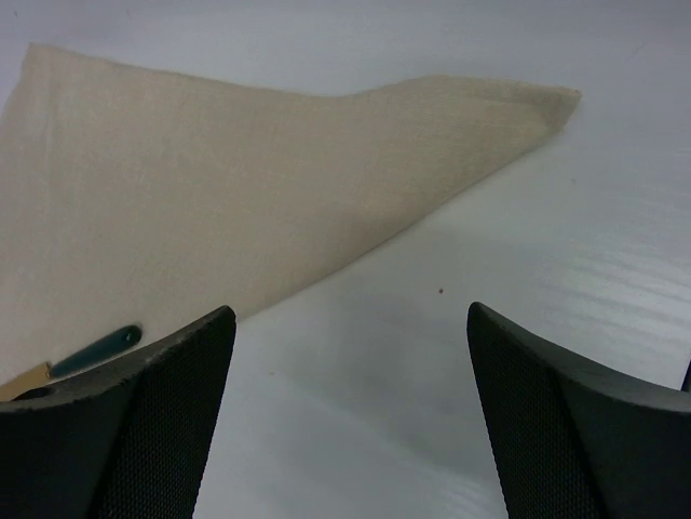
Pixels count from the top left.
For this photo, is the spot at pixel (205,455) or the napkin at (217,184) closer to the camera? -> the spot at pixel (205,455)
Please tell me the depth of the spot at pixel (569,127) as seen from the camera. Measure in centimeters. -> about 17.8 centimeters
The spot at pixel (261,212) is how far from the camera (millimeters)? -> about 241 millimeters
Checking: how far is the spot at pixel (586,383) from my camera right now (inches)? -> about 3.2 inches
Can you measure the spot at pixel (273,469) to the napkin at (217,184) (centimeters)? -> about 16.5 centimeters
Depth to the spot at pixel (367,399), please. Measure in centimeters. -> about 19.2 centimeters
